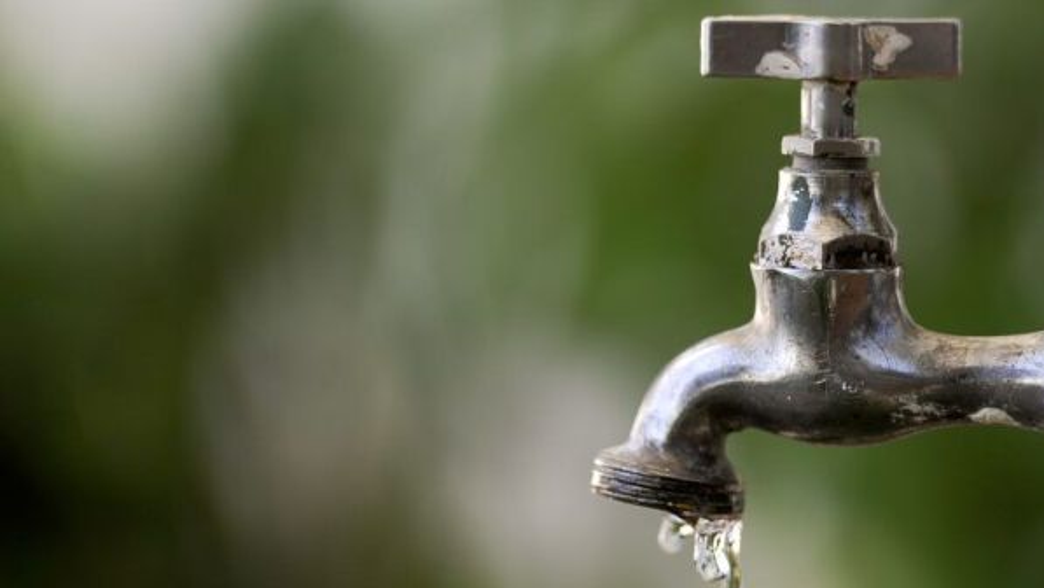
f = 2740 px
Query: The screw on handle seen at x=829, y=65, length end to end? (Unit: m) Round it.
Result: 0.05
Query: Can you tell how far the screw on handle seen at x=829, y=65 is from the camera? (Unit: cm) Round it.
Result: 50
